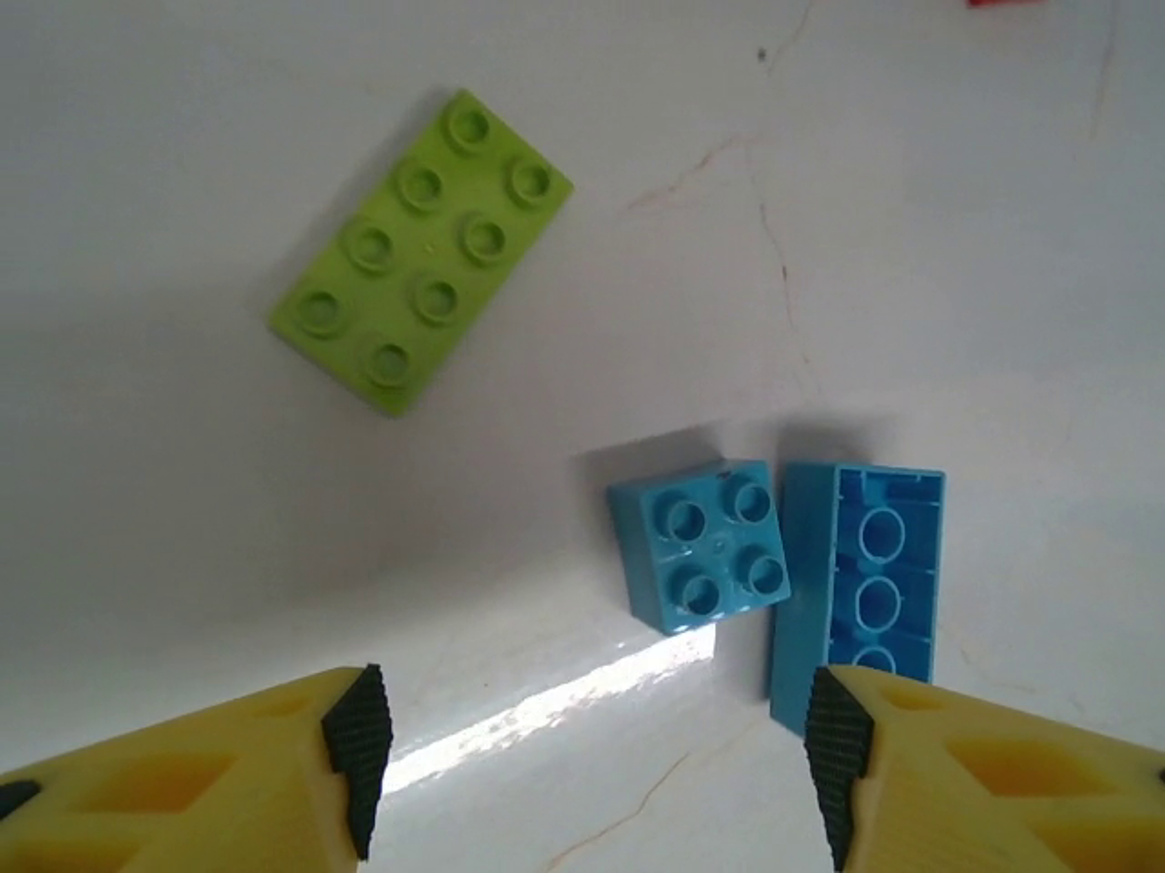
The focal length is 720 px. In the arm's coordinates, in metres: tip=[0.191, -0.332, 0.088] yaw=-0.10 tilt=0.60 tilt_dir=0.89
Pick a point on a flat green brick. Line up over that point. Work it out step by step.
Flat green brick: at (423, 251)
Spot straight below the gripper: (488, 608)
Error right in the picture ≈ -0.014 m
Error up in the picture ≈ 0.074 m
Picture right, in the arm's axes = (cos(yaw), sin(yaw)) = (cos(-0.10), sin(-0.10)) = (0.995, -0.100)
Picture up, in the arm's axes = (-sin(yaw), cos(yaw)) = (0.100, 0.995)
Move = error right · picture right + error up · picture up = -0.014 · (0.995, -0.100) + 0.074 · (0.100, 0.995) = (-0.007, 0.075) m
Goal = tip + move = (0.191, -0.332) + (-0.007, 0.075) = (0.184, -0.257) m
Length of the move = √((-0.007)² + 0.075²) = 0.075 m
Lined up already (within 0.02 m)? 0.075 ≥ 0.02, so no
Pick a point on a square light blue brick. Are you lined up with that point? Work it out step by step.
Square light blue brick: at (701, 546)
Spot straight below the gripper: (488, 608)
Error right in the picture ≈ 0.042 m
Error up in the picture ≈ 0.013 m
Picture right, in the arm's axes = (cos(yaw), sin(yaw)) = (cos(-0.10), sin(-0.10)) = (0.995, -0.100)
Picture up, in the arm's axes = (-sin(yaw), cos(yaw)) = (0.100, 0.995)
Move = error right · picture right + error up · picture up = 0.042 · (0.995, -0.100) + 0.013 · (0.100, 0.995) = (0.043, 0.009) m
Goal = tip + move = (0.191, -0.332) + (0.043, 0.009) = (0.234, -0.323) m
Length of the move = √(0.043² + 0.009²) = 0.044 m
Lined up (within 0.02 m)? 0.044 ≥ 0.02, so no
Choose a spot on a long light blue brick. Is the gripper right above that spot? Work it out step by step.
Long light blue brick: at (861, 582)
Spot straight below the gripper: (488, 608)
Error right in the picture ≈ 0.081 m
Error up in the picture ≈ 0.002 m
Picture right, in the arm's axes = (cos(yaw), sin(yaw)) = (cos(-0.10), sin(-0.10)) = (0.995, -0.100)
Picture up, in the arm's axes = (-sin(yaw), cos(yaw)) = (0.100, 0.995)
Move = error right · picture right + error up · picture up = 0.081 · (0.995, -0.100) + 0.002 · (0.100, 0.995) = (0.081, -0.006) m
Goal = tip + move = (0.191, -0.332) + (0.081, -0.006) = (0.272, -0.338) m
Length of the move = √(0.081² + (-0.006)²) = 0.081 m
Lined up (within 0.02 m)? 0.081 ≥ 0.02, so no
